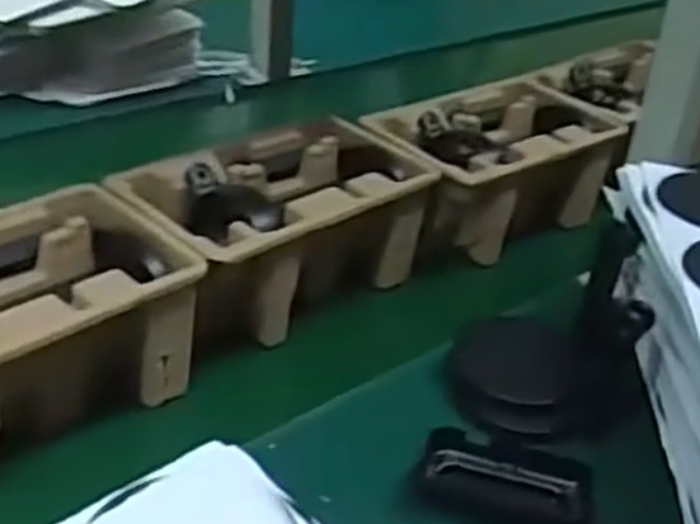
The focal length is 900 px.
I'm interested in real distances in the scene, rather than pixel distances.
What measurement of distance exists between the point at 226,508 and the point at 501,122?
584 millimetres

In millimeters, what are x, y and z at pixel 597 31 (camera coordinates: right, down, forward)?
(420, -392, 1503)

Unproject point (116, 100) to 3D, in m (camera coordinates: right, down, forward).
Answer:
(-0.274, -0.190, 1.087)

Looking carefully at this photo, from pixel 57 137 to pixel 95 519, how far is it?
744 mm

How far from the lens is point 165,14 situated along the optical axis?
106.8 cm

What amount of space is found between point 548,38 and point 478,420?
103.4 cm

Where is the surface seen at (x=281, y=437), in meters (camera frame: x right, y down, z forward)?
(-0.044, 0.115, 0.598)

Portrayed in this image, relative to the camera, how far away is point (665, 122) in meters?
0.719

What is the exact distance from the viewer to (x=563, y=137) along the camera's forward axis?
81.4 cm

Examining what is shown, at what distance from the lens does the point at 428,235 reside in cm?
80.3

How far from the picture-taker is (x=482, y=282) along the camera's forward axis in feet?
2.755

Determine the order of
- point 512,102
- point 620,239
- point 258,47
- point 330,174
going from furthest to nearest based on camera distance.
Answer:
point 258,47, point 512,102, point 330,174, point 620,239

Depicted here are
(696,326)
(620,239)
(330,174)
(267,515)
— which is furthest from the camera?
(330,174)

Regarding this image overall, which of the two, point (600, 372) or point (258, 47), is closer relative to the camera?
point (600, 372)

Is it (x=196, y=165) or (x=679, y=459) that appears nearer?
(x=679, y=459)

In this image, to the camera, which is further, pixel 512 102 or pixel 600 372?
pixel 512 102

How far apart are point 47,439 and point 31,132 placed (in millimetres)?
541

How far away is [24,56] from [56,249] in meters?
0.476

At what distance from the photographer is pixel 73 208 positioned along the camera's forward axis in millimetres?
650

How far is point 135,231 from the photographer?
634 millimetres

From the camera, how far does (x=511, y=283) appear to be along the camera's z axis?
0.836 metres

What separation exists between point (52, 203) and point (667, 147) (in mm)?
479

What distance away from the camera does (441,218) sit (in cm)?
78.5
